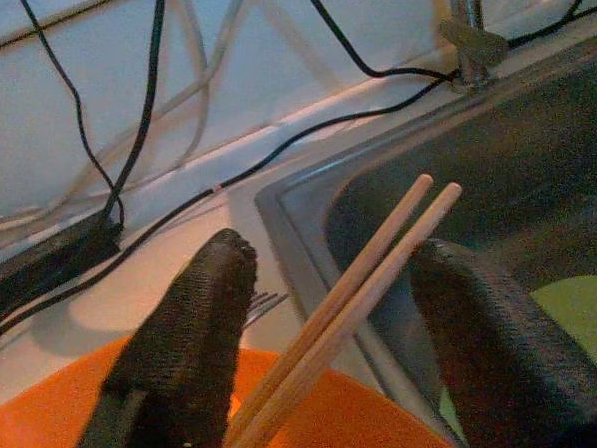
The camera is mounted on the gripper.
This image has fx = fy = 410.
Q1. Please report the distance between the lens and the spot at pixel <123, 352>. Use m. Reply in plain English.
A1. Along the camera's viewing axis, the spot at pixel <123, 352> is 0.063m out.

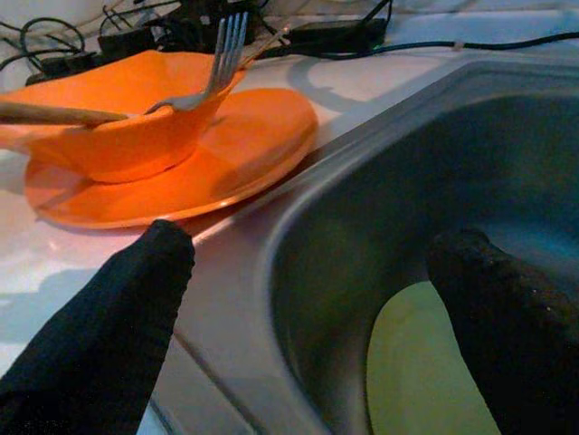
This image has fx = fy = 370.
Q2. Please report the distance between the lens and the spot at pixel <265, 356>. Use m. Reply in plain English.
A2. Along the camera's viewing axis, the spot at pixel <265, 356> is 0.146m out.

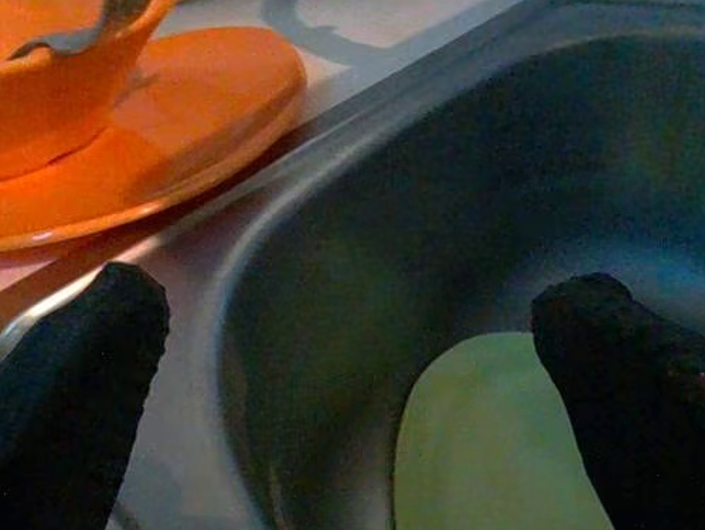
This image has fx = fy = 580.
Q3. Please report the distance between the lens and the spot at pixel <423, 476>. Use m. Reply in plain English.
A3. Along the camera's viewing axis, the spot at pixel <423, 476> is 0.294m out.

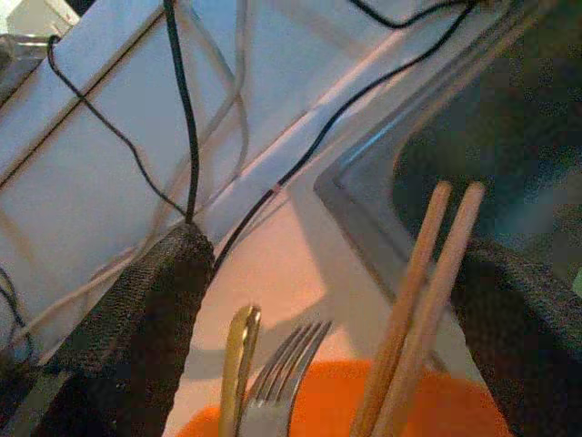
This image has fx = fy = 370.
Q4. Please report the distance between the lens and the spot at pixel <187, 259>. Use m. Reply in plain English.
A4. Along the camera's viewing axis, the spot at pixel <187, 259> is 0.088m out.

